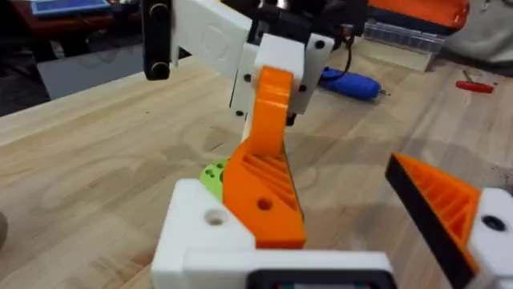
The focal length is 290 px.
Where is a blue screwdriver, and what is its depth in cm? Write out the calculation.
Pixel: (351, 84)
Edges: (351, 97), (359, 74)
Size in the image = sqrt((359 - 351)^2 + (97 - 74)^2) = 24 px
Actual size ≈ 4.8 cm
Distance from the camera = focal length * actual size / size in the image = 290 * 4.8 / 24 = 58.0 cm
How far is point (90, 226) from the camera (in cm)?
33.4
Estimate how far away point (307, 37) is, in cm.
21.9
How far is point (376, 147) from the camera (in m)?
0.488
